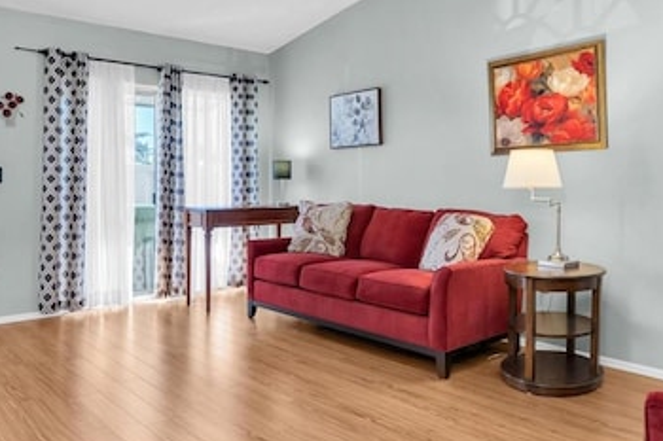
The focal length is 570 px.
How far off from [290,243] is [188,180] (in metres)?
1.36

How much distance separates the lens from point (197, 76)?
542 centimetres

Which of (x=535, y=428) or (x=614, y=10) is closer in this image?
(x=535, y=428)

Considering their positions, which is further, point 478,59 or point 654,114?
point 478,59

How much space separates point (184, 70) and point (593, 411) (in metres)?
4.32

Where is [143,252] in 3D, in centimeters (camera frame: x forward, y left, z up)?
(537, 171, -28)

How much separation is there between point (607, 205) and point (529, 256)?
615mm

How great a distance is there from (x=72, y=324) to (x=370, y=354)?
2.35m

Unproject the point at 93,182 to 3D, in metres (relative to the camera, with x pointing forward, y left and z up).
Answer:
(4.89, 1.98, 0.33)

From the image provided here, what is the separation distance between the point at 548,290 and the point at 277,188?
3.53 m

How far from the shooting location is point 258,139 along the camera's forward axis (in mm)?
5934

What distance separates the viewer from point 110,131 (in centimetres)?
493

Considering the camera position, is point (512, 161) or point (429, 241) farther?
point (429, 241)

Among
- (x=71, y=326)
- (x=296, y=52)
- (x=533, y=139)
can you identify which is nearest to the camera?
(x=533, y=139)

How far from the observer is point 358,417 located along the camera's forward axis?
277 centimetres

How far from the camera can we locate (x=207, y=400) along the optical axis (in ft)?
9.86

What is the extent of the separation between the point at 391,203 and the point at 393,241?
1.96 ft

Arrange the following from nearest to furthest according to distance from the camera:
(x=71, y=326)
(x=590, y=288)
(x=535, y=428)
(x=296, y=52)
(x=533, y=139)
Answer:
(x=535, y=428), (x=590, y=288), (x=533, y=139), (x=71, y=326), (x=296, y=52)

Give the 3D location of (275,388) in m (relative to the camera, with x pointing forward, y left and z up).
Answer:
(3.15, 0.29, -0.88)

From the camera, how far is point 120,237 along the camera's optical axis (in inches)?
198

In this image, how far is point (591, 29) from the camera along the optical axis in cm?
333

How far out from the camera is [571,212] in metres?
3.53

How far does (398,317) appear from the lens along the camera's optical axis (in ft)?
11.3
